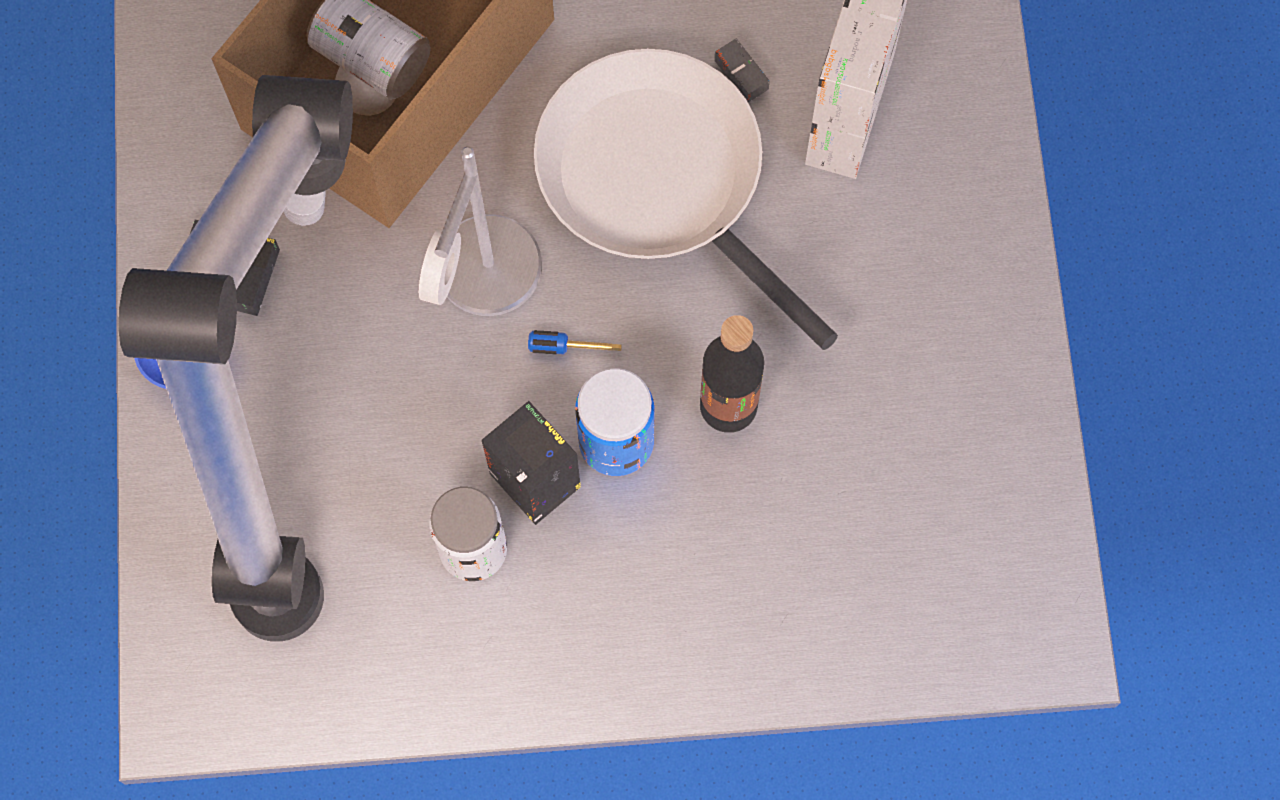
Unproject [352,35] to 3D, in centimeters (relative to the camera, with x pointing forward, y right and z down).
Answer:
(226.9, -29.4, -37.3)

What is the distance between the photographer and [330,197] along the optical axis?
2.37 m

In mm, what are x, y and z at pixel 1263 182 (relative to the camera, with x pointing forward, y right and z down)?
(3277, 921, -321)

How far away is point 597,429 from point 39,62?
1.57 m

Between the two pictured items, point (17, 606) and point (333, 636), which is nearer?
point (333, 636)

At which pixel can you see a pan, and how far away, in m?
[658, 164], 2.370 m

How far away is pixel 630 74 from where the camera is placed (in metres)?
2.38

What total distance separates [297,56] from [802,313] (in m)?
0.62

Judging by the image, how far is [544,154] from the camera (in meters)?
2.34

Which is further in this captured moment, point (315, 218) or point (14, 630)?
point (14, 630)

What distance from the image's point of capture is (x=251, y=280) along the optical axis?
2.30 m

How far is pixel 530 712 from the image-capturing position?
2.20m

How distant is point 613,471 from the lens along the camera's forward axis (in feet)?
7.37

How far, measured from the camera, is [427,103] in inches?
87.95

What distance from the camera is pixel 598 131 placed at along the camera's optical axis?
2382 millimetres

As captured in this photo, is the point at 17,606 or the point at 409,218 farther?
the point at 17,606

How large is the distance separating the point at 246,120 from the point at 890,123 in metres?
0.69

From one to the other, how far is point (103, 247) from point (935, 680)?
62.45 inches
